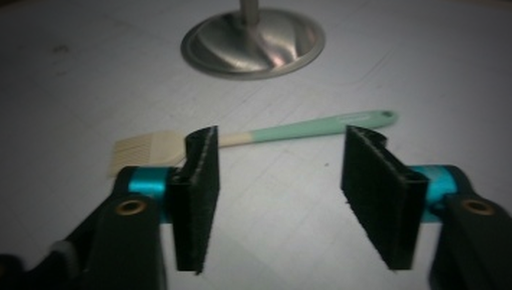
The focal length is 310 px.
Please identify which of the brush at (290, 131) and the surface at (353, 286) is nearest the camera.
the surface at (353, 286)

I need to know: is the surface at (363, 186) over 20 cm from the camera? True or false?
false

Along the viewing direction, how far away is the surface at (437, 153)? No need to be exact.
21 cm

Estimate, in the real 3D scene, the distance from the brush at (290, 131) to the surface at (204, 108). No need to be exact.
7 cm

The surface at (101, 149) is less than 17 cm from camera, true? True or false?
false

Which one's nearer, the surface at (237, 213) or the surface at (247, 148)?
the surface at (237, 213)

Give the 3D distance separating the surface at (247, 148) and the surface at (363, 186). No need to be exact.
13 cm

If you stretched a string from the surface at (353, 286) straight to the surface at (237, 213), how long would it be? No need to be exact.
7 cm

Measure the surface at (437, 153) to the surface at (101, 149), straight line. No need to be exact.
23 cm

